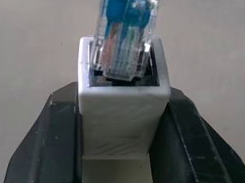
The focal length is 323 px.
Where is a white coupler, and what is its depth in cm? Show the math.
Location: (122, 109)
Edges: (78, 98), (169, 98)
Size in the image = 169 - 78 = 91 px
Real size ≈ 2.1 cm
Distance = focal length × real size / size in the image = 323 × 2.1 / 91 = 7.5 cm
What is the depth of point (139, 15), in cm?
6.7
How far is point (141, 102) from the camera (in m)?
0.075
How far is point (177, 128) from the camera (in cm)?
7.1
